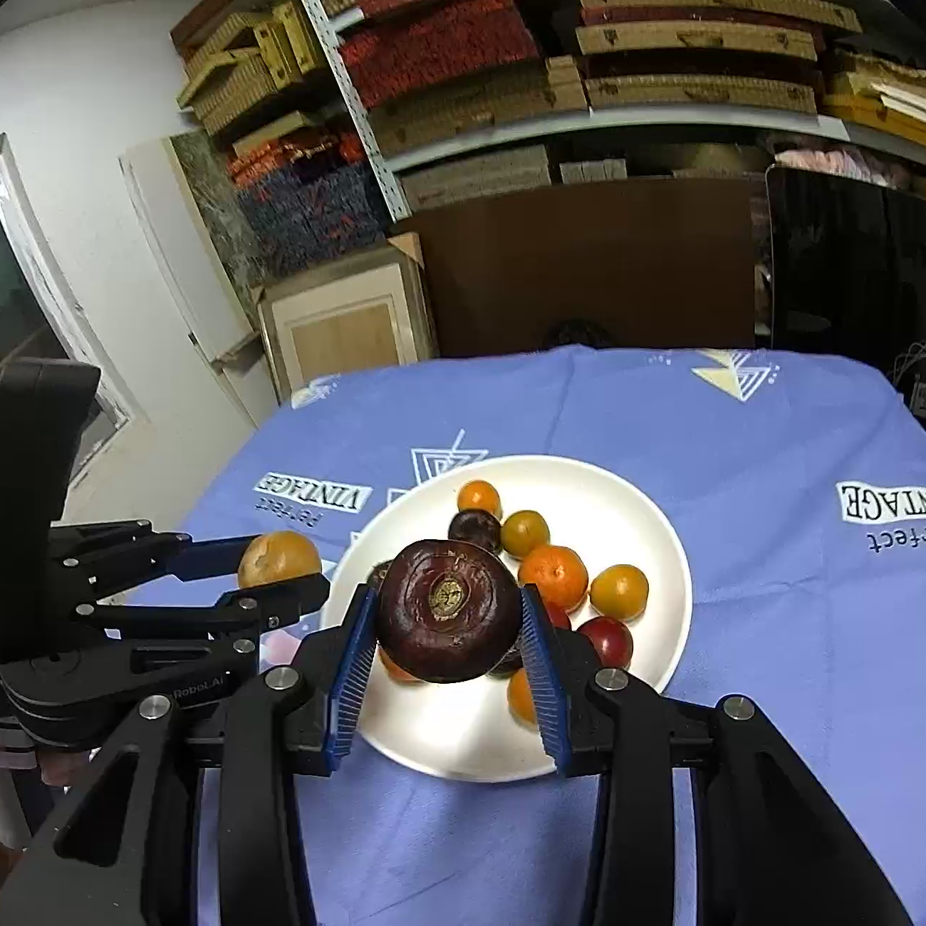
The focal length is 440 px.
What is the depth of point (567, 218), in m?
0.834
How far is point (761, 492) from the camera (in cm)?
28.8
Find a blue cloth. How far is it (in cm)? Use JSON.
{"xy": [760, 432], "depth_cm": 32.9}
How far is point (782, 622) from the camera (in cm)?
21.5
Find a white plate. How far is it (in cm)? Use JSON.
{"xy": [447, 731], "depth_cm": 24.4}
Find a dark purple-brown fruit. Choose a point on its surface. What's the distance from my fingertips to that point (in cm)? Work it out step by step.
Where the fingertips would meet: at (452, 606), depth ≈ 12.9 cm
Dark purple-brown fruit: at (447, 622), depth ≈ 11.0 cm
Forward = object depth - fingertip depth = 11.0 - 12.9 = -1.9 cm
Right of the fingertips ≈ -0.1 cm
Down from the fingertips ≈ -0.1 cm
Total distance = sqrt(forward^2 + right^2 + down^2) = sqrt((-1.9)^2 + (-0.1)^2 + (-0.1)^2) = 1.9 cm
